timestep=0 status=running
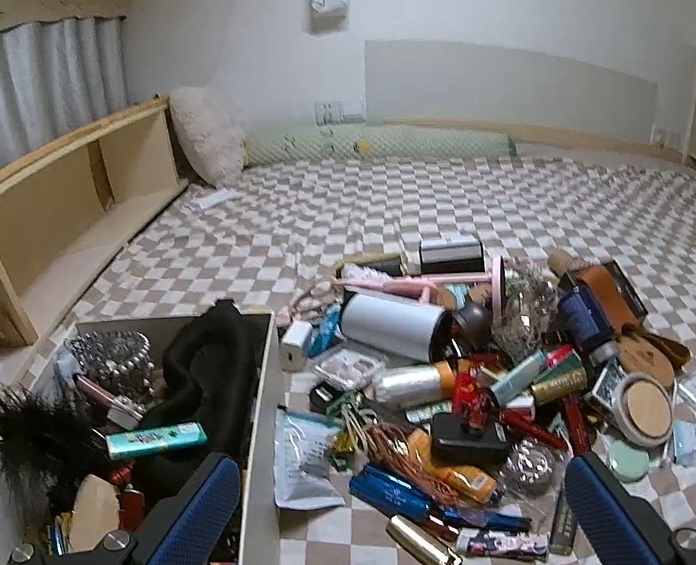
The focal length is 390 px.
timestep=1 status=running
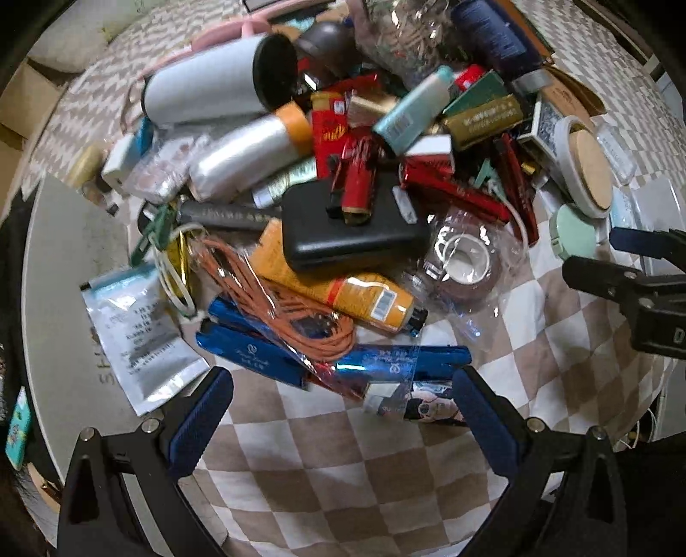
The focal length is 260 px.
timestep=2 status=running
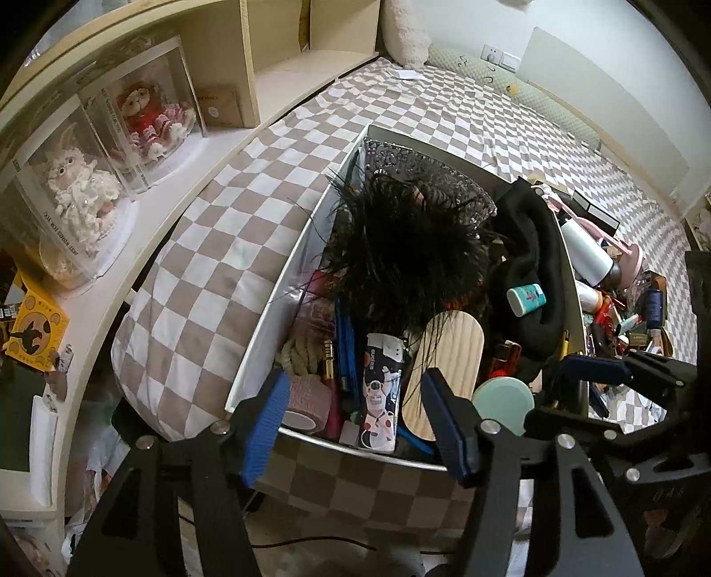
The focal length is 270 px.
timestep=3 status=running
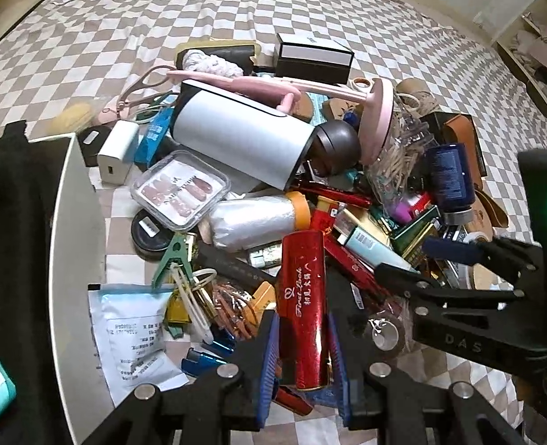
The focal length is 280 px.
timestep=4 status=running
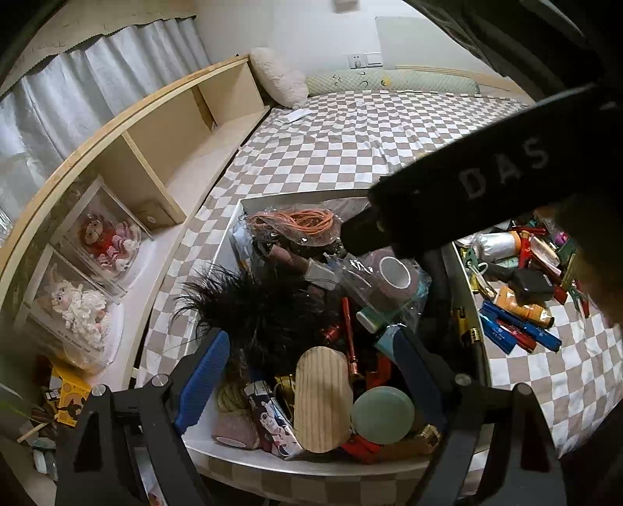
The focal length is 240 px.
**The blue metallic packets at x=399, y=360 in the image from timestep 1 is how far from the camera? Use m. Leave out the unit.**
0.143

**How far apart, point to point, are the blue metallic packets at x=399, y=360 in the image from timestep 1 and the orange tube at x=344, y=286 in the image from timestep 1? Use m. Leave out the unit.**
0.052

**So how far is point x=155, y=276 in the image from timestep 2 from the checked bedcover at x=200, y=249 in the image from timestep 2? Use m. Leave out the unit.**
0.070

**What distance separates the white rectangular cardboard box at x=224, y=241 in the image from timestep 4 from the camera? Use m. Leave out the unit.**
0.272

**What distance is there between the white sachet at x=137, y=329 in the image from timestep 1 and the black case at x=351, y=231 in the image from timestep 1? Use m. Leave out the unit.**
0.147

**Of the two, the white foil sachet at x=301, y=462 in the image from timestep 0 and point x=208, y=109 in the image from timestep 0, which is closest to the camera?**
white foil sachet at x=301, y=462 in the image from timestep 0

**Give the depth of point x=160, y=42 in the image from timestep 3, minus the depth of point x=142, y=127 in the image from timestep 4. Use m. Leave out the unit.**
-0.185

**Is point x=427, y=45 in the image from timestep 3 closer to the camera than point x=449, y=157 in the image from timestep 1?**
Nope.

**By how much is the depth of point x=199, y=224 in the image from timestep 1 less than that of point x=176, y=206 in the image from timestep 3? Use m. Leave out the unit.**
0.076

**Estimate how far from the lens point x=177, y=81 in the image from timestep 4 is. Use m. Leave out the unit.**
0.374

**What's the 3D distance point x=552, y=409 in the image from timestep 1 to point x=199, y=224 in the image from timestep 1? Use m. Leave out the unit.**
0.277

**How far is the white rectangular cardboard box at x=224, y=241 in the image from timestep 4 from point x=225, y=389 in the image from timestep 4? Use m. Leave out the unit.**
0.169

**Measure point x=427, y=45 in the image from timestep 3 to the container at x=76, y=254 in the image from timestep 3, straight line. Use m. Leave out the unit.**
0.923

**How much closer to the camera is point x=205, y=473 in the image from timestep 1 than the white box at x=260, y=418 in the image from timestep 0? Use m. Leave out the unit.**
0.136

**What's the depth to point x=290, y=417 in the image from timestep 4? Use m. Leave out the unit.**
0.191

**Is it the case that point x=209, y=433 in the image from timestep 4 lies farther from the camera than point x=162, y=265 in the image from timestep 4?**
Nope.

